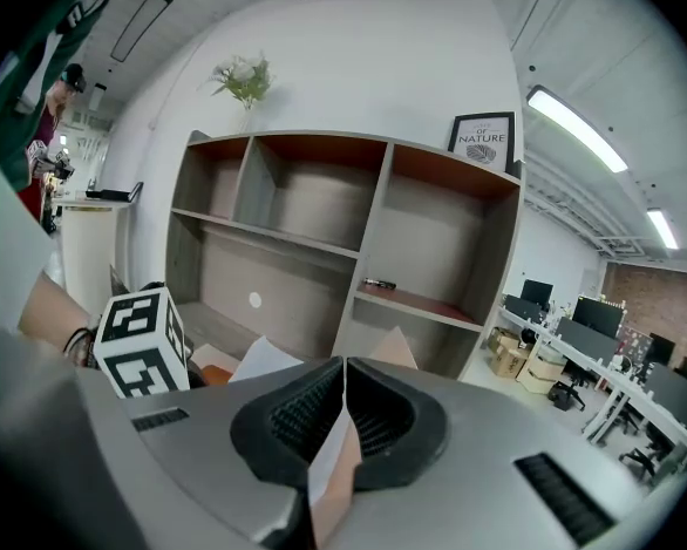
<question>closer one? the point at (215, 161) / the point at (297, 409)</question>
<answer>The point at (297, 409).</answer>
<question>Tell me how far it is between the point at (348, 174) and the point at (215, 161). (in millimeters)</question>
<answer>515 millimeters.</answer>
<question>Which of the two, the point at (252, 249) or the point at (470, 248), is further from the camera?</question>
<answer>The point at (252, 249).</answer>
